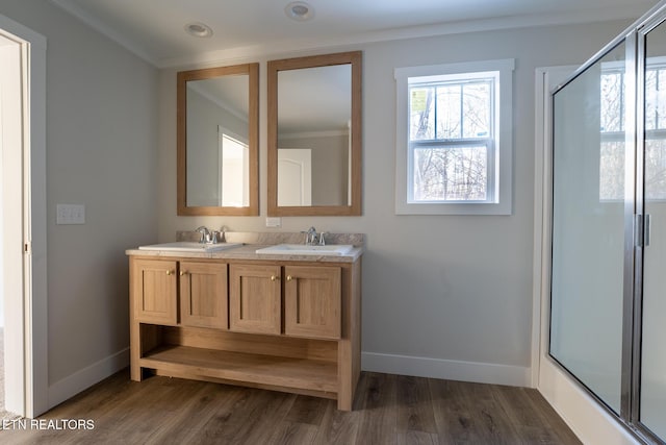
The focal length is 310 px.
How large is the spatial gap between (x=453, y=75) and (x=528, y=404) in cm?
210

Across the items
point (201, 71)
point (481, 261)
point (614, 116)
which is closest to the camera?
point (614, 116)

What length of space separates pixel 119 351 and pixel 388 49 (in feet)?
9.46

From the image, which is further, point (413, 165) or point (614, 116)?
point (413, 165)

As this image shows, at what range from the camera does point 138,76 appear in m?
2.36

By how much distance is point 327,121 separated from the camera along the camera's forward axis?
223 centimetres

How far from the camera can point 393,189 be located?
216cm

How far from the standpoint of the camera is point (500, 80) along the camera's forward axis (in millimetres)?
2006

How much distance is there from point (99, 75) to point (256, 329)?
1969 mm

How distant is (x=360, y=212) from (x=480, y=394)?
4.51 ft

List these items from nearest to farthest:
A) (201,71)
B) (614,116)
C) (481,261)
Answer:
(614,116) → (481,261) → (201,71)

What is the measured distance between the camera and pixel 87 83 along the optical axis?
1973 mm

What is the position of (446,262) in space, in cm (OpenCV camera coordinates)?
(77, 27, 209)

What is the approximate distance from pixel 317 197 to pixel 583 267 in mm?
1675

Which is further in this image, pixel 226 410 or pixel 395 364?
pixel 395 364

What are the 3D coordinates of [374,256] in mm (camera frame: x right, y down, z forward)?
(291, 243, 2180)

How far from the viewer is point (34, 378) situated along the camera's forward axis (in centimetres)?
167

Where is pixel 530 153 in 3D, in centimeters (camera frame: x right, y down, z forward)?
(128, -44, 199)

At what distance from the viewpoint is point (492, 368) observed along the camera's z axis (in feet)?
6.68

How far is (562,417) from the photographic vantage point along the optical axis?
5.50 ft

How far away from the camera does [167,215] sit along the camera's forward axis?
8.33ft

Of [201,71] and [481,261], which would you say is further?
[201,71]

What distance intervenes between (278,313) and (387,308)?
81 centimetres
